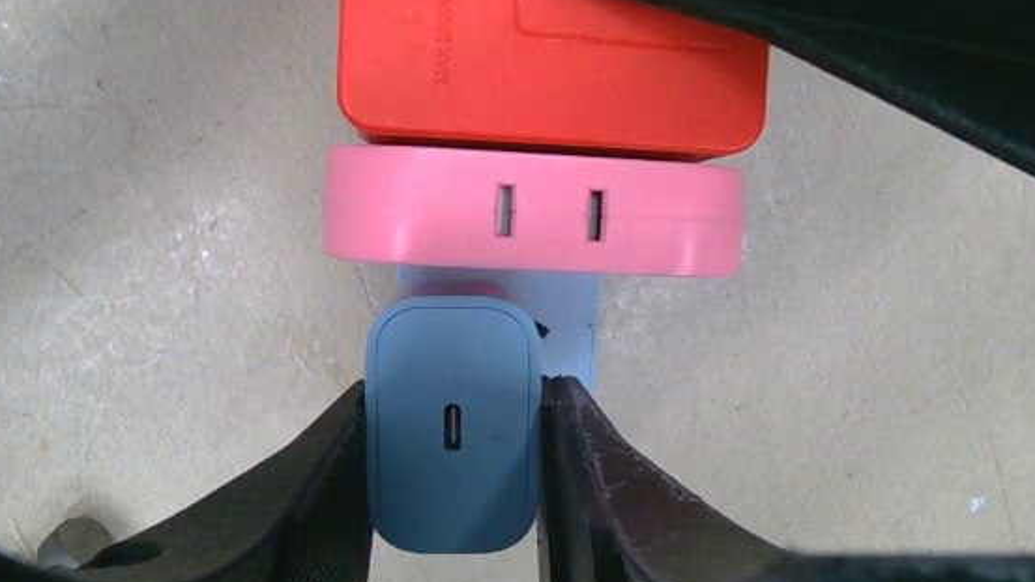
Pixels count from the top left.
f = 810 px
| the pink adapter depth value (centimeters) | 10 |
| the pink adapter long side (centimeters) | 6 |
